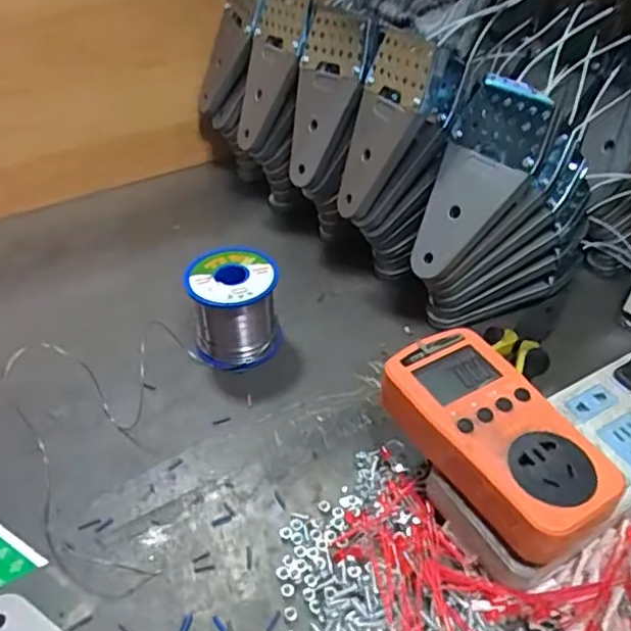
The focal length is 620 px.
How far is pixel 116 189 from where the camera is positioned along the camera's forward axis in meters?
0.67

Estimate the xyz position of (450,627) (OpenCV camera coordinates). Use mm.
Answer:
(68, 156, 312)

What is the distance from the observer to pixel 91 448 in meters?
0.41

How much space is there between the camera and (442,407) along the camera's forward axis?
32.8 centimetres

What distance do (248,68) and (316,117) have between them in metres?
0.12

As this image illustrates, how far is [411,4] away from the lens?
1.622ft

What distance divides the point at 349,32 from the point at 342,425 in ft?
1.02

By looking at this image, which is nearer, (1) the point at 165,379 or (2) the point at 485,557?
(2) the point at 485,557

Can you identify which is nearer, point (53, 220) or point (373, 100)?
point (373, 100)

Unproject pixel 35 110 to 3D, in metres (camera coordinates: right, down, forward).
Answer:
(-0.272, -0.199, 0.603)

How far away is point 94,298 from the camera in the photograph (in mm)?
534

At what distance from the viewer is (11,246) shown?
1.895 ft

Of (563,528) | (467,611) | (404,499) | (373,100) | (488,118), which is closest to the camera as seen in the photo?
(563,528)

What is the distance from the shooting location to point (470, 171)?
0.43 meters

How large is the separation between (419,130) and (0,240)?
0.40 meters

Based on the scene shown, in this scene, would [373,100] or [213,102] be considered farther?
[213,102]

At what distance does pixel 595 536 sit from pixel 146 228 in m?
0.47

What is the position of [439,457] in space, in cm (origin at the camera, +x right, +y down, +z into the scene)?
(6.8, 7.8, 33.8)

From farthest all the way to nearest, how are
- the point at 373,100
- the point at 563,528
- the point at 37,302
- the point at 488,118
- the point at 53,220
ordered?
the point at 53,220 → the point at 37,302 → the point at 373,100 → the point at 488,118 → the point at 563,528

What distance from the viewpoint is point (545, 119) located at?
1.312ft

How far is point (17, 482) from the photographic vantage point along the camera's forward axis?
1.275 feet

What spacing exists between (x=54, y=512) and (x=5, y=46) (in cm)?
41.4

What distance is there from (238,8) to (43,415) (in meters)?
0.44
